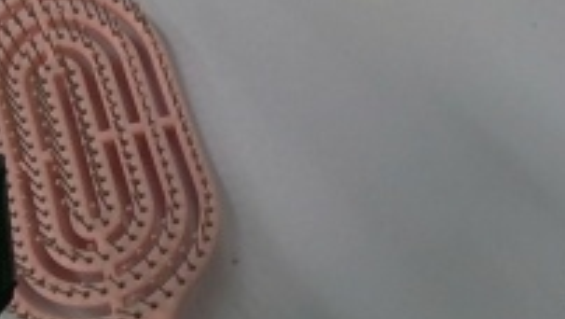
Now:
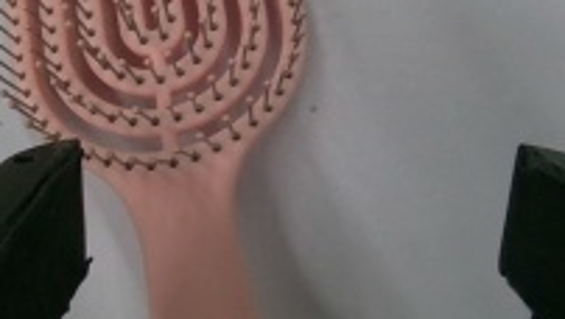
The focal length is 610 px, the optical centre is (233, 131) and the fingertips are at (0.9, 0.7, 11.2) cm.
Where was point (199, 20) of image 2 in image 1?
[132, 206]
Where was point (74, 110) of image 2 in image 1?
[38, 292]
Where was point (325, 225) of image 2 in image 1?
out of view
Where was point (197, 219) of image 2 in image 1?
out of view
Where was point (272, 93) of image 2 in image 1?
[195, 254]
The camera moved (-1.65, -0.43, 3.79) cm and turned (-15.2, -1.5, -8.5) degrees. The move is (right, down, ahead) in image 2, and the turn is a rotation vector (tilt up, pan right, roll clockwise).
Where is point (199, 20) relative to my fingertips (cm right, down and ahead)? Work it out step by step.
Match in image 1: (132, 206)
Lens distortion: small
Without the rotation = (132, 206) rotated by (15.2, 1.5, 8.5) degrees = (150, 29)
Parallax in x = 150 - 199 = -49 px
Pixels from centre = 150 - 233 = -83 px
Depth = (focal length * move right - pixels from centre * move ahead) / parallax = (610 * (-1.65) - (-83) * 3.79) / (-49) = (-1006.5 - (-314.57)) / (-49) = -691.93 / (-49) = 14.1 cm
Right of the camera = (x - centre x) * depth / focal length = (199 - 233) * 14.1 / 610 = -0.8 cm
Down from the camera = (y - centre y) * depth / focal length = (20 - 131) * 14.1 / 610 = -2.6 cm
Offset = (right, down, depth) - fingertips = (-0.8, -2.6, 14.1) - (0.9, 0.7, 11.2) = (-1.7, -3.3, 2.9) cm
Would the fingertips close on that exact spot? no
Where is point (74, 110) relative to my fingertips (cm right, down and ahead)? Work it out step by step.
Match in image 1: (38, 292)
Lens distortion: small
Without the rotation = (38, 292) rotated by (15.2, 1.5, 8.5) degrees = (51, 98)
Parallax in x = 51 - 74 = -23 px
Pixels from centre = 51 - 233 = -182 px
Depth = (focal length * move right - pixels from centre * move ahead) / parallax = (610 * (-1.65) - (-182) * 3.79) / (-23) = (-1006.5 - (-689.78)) / (-23) = -316.72 / (-23) = 13.8 cm
Right of the camera = (x - centre x) * depth / focal length = (74 - 233) * 13.8 / 610 = -3.6 cm
Down from the camera = (y - centre y) * depth / focal length = (110 - 131) * 13.8 / 610 = -0.5 cm
Offset = (right, down, depth) - fingertips = (-3.6, -0.5, 13.8) - (0.9, 0.7, 11.2) = (-4.5, -1.2, 2.6) cm
Would the fingertips close on that exact spot? no
